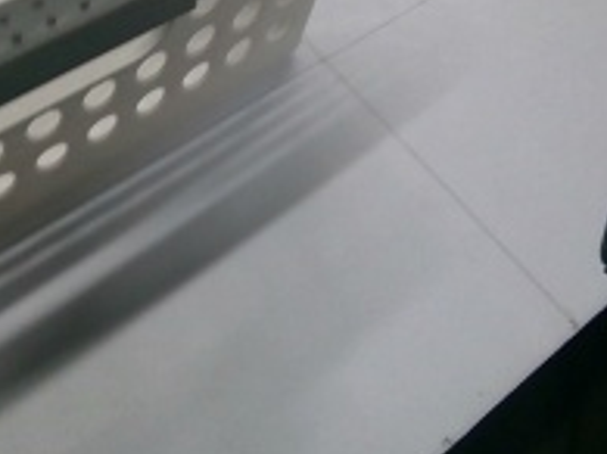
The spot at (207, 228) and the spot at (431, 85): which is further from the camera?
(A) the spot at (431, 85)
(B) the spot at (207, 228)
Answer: A
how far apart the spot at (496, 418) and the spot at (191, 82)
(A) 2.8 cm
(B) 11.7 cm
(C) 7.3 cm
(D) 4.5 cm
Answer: B
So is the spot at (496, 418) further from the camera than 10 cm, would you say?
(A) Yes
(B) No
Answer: A
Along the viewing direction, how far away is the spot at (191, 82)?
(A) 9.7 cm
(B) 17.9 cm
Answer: B
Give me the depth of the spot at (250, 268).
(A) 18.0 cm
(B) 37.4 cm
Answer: A
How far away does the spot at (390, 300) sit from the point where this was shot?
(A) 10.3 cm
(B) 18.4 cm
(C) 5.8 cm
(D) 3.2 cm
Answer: B
